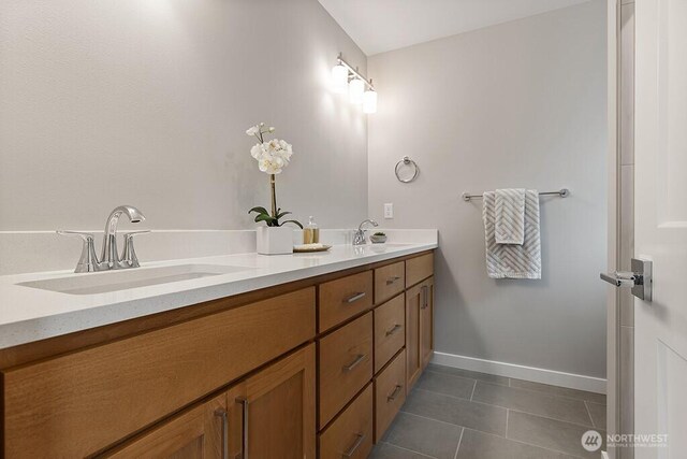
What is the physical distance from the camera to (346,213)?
2.23 m

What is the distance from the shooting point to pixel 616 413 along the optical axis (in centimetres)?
110

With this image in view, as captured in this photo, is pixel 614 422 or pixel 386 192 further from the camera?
pixel 386 192

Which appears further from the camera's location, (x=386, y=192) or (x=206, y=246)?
(x=386, y=192)

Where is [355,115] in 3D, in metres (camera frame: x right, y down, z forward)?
(0.09, -0.84, 2.38)

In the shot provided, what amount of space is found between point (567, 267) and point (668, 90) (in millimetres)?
1720

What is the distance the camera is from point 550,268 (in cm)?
200

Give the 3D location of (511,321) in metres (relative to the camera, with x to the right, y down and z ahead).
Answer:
(1.09, 0.60, 2.09)

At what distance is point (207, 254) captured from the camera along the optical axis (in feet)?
3.92

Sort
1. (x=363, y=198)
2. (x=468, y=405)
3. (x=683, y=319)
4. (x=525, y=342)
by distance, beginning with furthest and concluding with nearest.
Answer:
1. (x=363, y=198)
2. (x=525, y=342)
3. (x=468, y=405)
4. (x=683, y=319)

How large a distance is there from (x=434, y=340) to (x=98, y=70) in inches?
90.1

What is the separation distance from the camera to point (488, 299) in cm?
215

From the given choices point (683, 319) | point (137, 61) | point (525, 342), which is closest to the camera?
point (683, 319)

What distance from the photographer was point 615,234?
109 cm

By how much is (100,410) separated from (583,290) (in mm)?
2308

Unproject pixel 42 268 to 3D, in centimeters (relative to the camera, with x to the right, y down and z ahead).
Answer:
(-74, 9, 79)

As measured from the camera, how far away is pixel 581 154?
191cm

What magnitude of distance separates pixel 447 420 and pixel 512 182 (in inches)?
57.4

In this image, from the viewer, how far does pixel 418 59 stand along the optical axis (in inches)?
93.2

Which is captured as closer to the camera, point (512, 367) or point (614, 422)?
point (614, 422)

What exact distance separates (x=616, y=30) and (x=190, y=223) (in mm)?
1606

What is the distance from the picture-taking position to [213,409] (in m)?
0.60

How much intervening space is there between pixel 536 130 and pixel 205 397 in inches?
88.5
